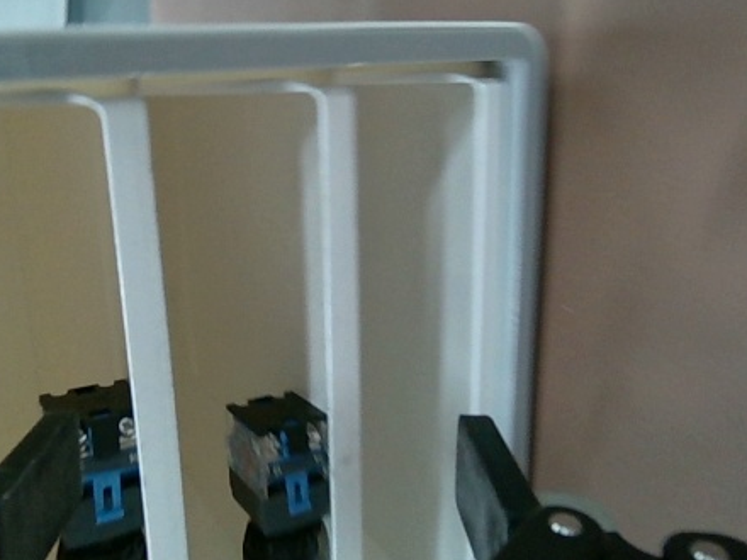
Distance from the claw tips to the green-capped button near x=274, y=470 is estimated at 7.6 cm.
